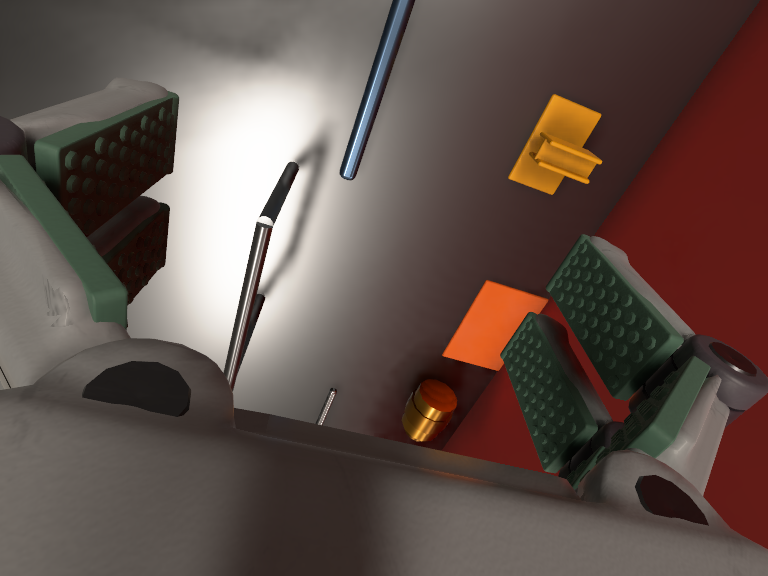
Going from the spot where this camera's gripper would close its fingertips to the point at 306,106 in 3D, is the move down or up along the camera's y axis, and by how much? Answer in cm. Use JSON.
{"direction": "up", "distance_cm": 14.6}

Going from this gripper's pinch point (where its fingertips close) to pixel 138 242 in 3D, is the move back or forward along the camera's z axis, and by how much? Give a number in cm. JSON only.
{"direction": "back", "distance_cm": 2.3}

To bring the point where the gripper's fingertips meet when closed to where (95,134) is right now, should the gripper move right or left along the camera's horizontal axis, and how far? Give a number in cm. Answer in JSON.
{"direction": "left", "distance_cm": 4.6}

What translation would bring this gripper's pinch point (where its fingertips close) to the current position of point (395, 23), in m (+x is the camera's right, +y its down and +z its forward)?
(0.013, -0.190, 0.202)

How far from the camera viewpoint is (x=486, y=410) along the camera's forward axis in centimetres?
56.1

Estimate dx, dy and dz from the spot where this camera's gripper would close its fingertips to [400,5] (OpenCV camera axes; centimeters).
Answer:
(1.7, -19.9, 19.6)

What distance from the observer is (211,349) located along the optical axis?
53.6 centimetres

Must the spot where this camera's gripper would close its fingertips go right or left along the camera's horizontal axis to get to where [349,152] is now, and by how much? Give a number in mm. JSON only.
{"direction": "left", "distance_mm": 26}

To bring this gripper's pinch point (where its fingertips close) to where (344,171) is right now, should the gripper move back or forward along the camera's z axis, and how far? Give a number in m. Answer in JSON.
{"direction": "forward", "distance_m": 0.267}

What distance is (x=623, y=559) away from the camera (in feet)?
0.126

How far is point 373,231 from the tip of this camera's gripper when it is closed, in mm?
322

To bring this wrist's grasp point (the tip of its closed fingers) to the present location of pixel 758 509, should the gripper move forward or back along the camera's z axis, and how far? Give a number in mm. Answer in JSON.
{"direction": "forward", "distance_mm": 115}

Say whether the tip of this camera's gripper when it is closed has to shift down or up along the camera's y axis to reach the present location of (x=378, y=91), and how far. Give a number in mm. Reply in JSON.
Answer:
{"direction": "up", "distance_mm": 150}

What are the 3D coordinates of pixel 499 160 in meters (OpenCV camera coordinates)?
(0.108, -0.119, 0.407)

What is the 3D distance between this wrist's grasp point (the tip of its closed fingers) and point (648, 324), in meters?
0.073

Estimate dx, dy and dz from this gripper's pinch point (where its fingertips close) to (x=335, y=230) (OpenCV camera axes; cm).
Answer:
(-4.6, -4.7, 31.7)

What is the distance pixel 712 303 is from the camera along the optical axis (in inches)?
11.99

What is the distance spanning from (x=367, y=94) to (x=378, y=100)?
1.0 cm

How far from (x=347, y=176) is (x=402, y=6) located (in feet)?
0.456
